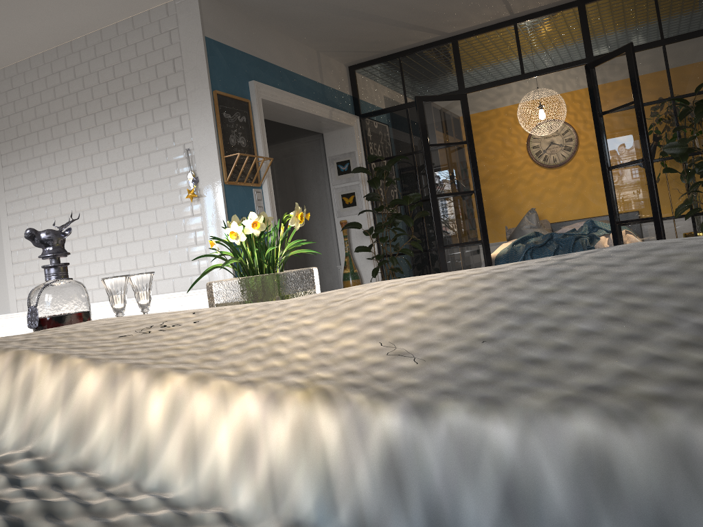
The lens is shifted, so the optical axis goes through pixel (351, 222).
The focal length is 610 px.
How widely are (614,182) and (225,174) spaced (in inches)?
151

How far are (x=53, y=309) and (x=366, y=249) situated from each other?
4.94 meters

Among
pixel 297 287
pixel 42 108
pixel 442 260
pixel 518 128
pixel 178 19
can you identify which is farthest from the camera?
pixel 518 128

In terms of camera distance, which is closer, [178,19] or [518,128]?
[178,19]

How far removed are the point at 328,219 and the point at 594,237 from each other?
3.20 meters

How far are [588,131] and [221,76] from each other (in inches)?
229

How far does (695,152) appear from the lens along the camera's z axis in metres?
5.84

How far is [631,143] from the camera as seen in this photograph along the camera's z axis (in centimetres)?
583

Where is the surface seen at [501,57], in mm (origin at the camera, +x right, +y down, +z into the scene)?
(1640, -1802, 6641)

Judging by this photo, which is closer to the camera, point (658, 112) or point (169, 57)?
point (169, 57)

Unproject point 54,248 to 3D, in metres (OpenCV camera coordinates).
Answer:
(-0.81, 0.07, 1.65)

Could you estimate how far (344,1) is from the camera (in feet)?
18.2

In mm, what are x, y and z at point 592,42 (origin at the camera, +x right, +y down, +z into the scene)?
(2472, -1848, 6239)

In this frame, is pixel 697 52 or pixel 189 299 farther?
pixel 697 52

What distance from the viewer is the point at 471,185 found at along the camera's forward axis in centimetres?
672

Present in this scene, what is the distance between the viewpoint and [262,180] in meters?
5.29

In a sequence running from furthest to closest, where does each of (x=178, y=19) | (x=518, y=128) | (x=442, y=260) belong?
(x=518, y=128) → (x=442, y=260) → (x=178, y=19)

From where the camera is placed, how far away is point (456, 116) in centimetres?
674

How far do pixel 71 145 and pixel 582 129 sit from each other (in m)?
6.75

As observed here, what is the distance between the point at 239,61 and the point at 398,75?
2.41 meters

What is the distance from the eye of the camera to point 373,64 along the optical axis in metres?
7.30

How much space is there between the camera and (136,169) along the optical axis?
5219 mm

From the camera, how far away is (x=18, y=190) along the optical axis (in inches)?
232
